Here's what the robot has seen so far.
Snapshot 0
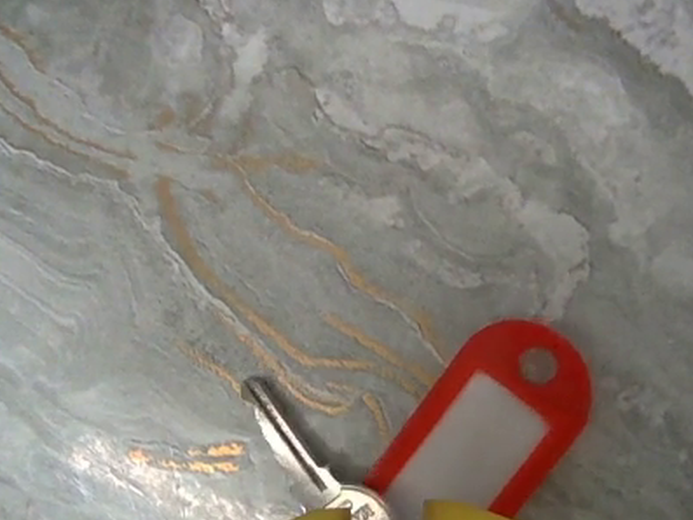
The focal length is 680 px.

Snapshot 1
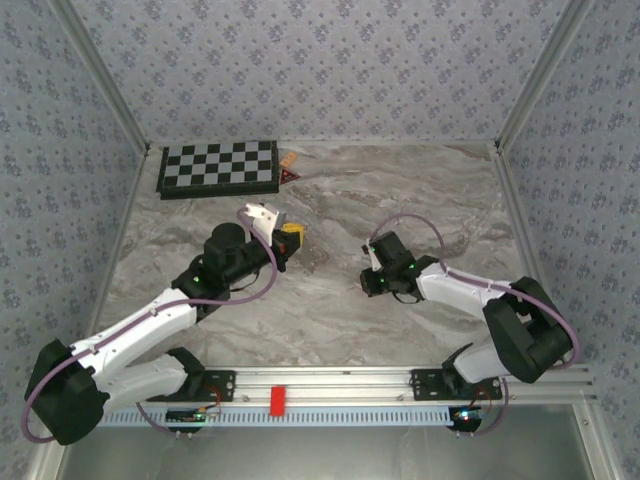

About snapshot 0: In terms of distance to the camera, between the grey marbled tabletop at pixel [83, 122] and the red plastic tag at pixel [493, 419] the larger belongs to the grey marbled tabletop.
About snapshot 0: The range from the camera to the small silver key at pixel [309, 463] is 0.115 metres.
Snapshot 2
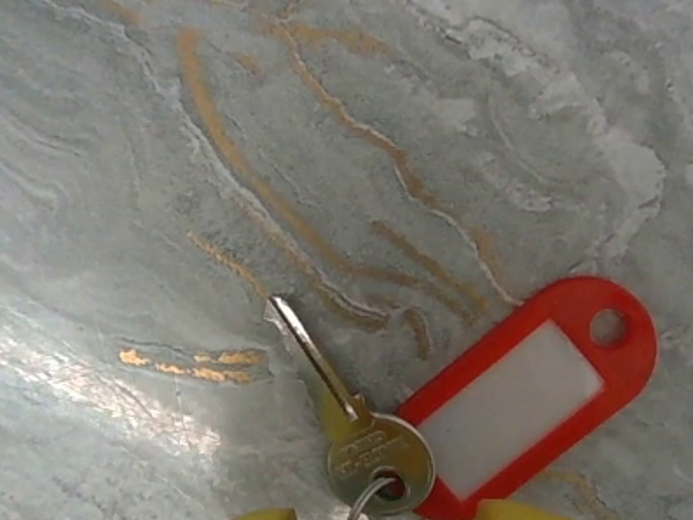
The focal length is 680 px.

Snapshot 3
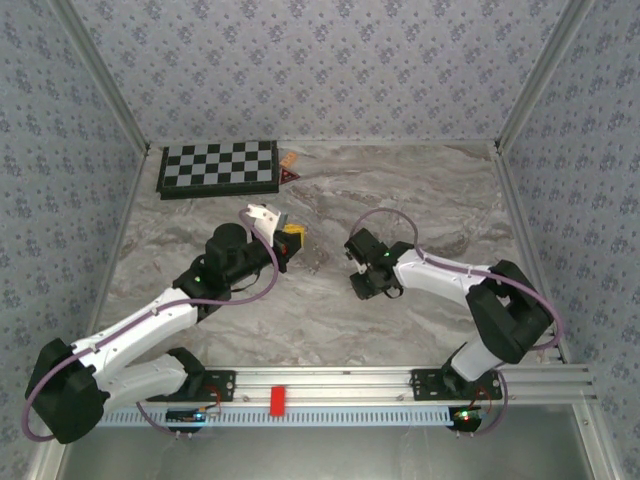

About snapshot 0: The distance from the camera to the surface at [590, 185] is 0.105 metres.
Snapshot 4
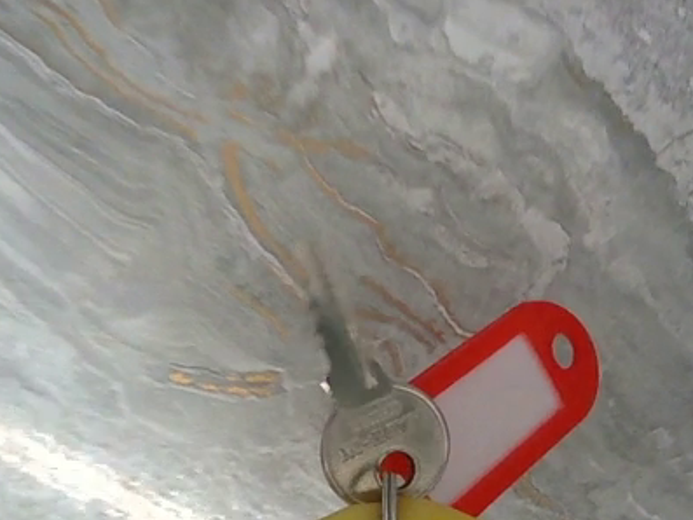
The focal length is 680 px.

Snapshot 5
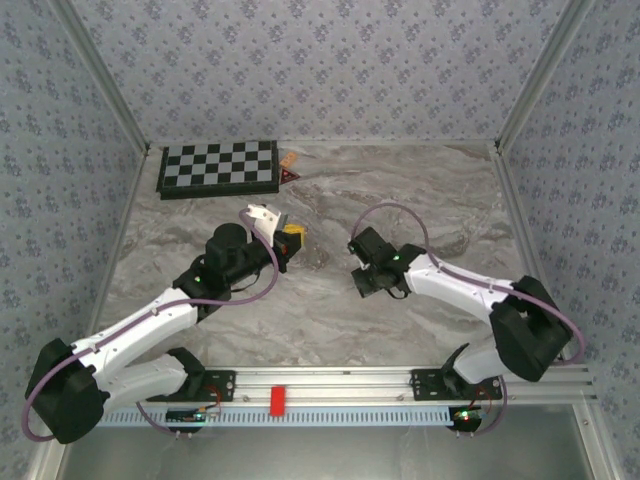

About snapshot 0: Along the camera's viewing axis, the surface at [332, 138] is 0.117 metres out.
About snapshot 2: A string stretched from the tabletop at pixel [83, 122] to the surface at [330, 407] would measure 0.058 metres.
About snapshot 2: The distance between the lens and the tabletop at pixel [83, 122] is 0.105 metres.
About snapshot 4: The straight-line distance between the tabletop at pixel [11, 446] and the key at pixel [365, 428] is 0.085 metres.
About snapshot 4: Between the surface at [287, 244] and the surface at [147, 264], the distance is 0.030 metres.
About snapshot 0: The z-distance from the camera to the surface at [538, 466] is 0.101 metres.
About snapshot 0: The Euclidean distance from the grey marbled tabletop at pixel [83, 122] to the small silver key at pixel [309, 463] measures 0.075 metres.
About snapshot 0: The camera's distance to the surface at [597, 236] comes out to 0.104 metres.
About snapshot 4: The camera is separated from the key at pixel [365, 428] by 0.108 metres.
